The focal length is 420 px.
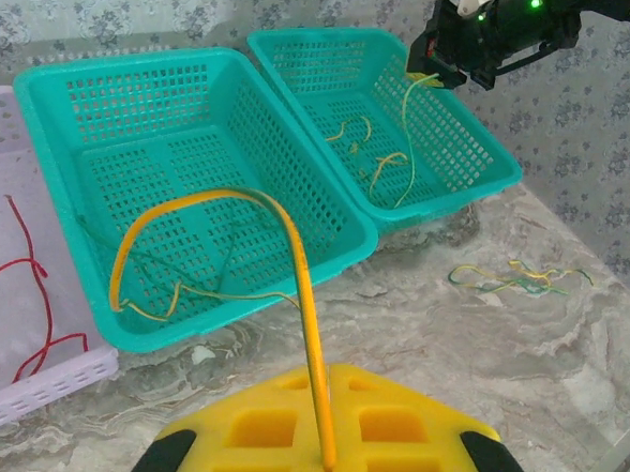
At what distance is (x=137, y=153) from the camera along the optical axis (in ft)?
1.777

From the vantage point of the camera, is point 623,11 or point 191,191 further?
point 191,191

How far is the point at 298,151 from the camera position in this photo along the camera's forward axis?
482 millimetres

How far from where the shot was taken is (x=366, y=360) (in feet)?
1.489

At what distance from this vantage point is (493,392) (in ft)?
1.526

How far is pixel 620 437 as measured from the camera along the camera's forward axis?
469 millimetres

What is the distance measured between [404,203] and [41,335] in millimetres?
457

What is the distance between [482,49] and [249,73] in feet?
0.906

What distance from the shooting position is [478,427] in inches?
2.53

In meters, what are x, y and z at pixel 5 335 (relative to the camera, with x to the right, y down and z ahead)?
(-0.282, 0.091, 0.384)

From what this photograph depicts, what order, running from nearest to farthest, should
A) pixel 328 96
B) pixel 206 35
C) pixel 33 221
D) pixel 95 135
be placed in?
pixel 33 221
pixel 95 135
pixel 206 35
pixel 328 96

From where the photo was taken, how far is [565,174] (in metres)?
0.715

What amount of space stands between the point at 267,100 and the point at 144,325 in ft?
0.955

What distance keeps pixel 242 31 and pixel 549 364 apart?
0.621 m

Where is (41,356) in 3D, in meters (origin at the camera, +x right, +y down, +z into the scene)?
(-0.237, 0.105, 0.364)

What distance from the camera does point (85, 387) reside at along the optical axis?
0.377 m

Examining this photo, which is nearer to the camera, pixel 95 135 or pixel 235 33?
pixel 95 135

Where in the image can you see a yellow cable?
(203, 196)
